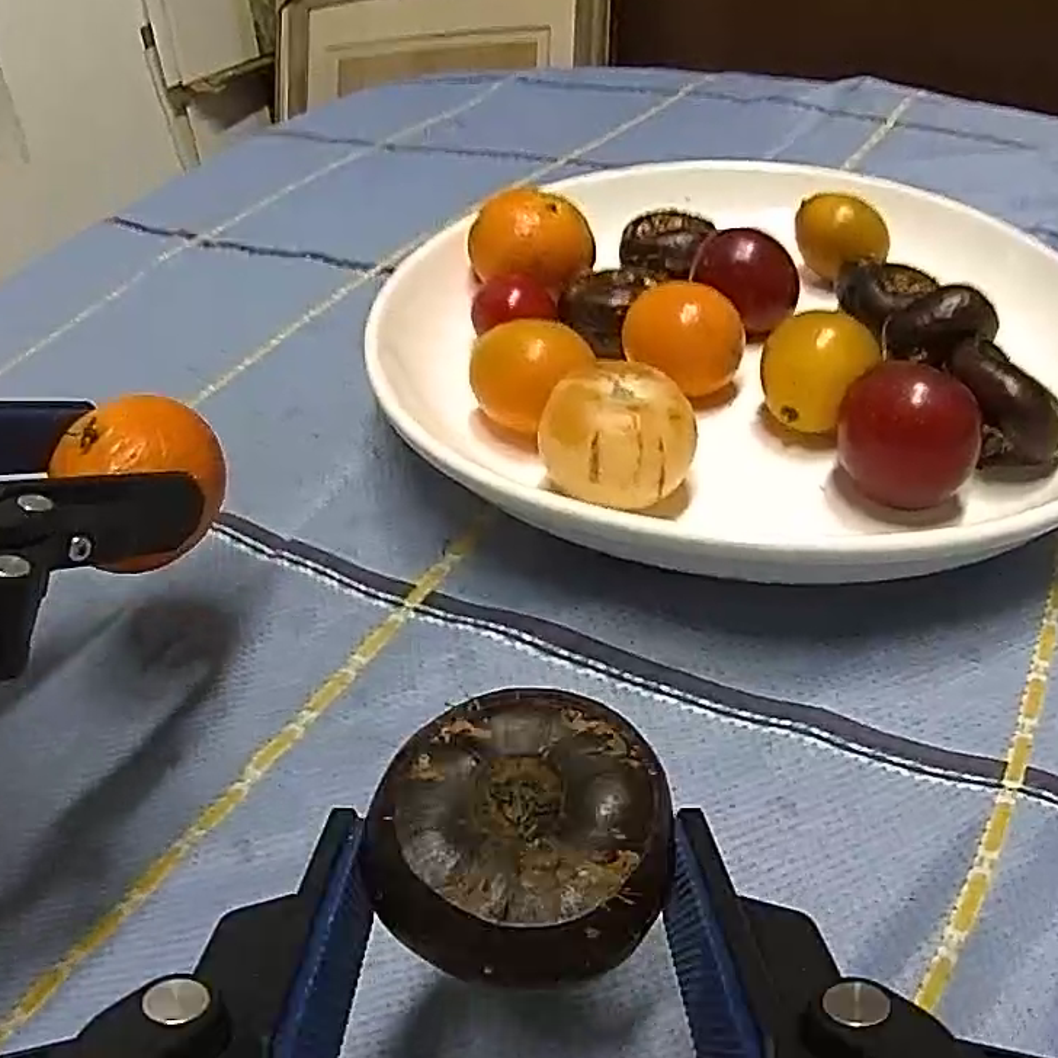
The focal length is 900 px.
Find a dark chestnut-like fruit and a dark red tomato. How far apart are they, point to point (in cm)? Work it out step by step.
Dark chestnut-like fruit: pixel (518, 834), depth: about 10.9 cm
Dark red tomato: pixel (906, 420), depth: about 20.4 cm
Offset in the image plane: about 12.1 cm
Depth offset = 20.4 - 10.9 = 9.5 cm
Distance = sqrt(offset in the image plane^2 + depth offset^2) = sqrt(12.1^2 + 9.5^2) = 15.4 cm
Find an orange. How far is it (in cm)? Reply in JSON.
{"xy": [526, 231], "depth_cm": 29.7}
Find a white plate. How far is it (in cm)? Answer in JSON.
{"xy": [760, 506], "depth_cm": 23.5}
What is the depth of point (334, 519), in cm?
26.7
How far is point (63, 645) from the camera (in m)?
0.245
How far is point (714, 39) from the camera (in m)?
1.045
